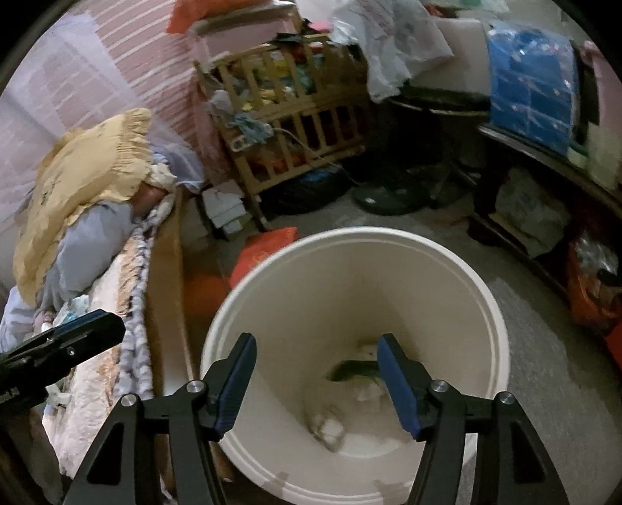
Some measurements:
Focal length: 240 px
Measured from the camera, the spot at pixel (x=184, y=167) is 27 in away.
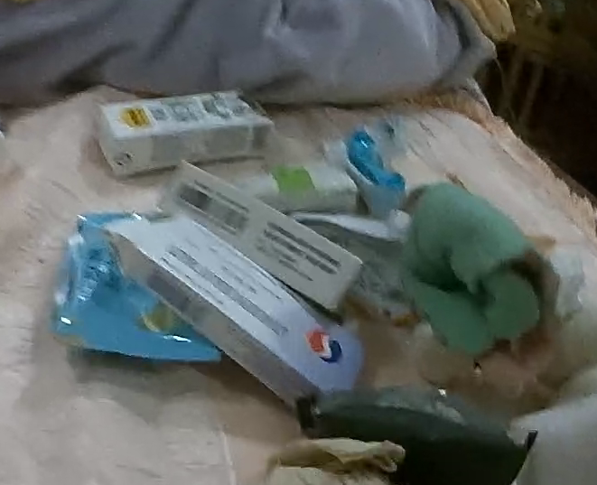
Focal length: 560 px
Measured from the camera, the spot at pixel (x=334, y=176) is 14 in away.
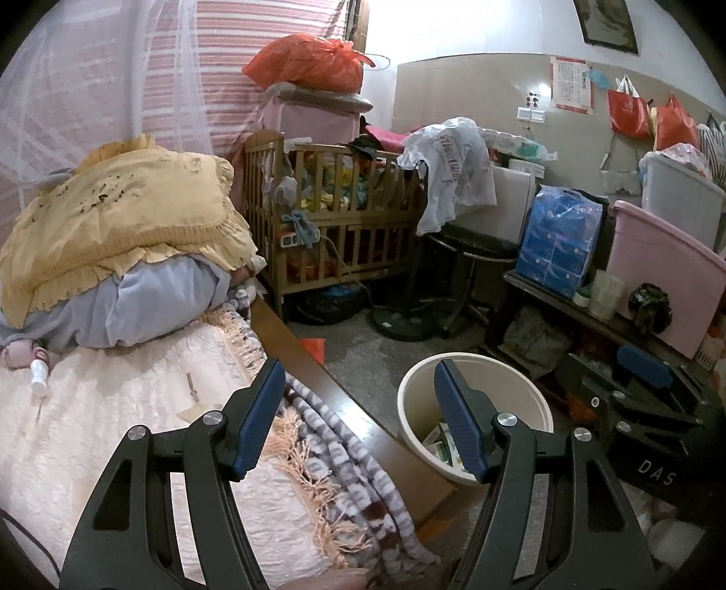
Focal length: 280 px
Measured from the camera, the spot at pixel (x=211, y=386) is 14 in away.
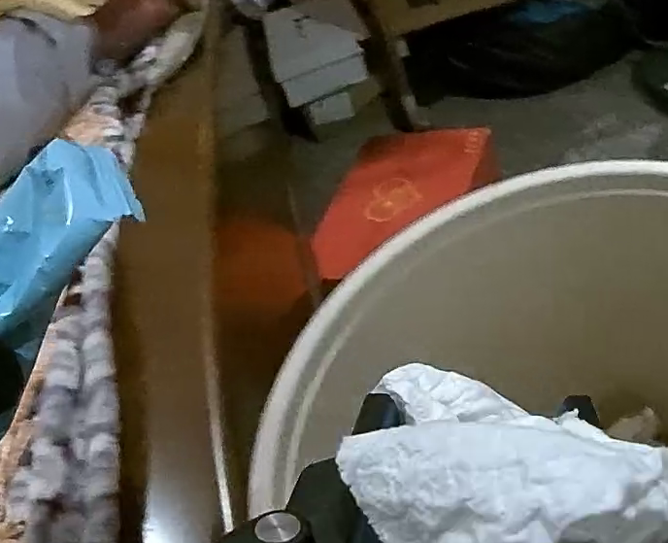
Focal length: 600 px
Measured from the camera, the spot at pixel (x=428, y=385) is 5 in away.
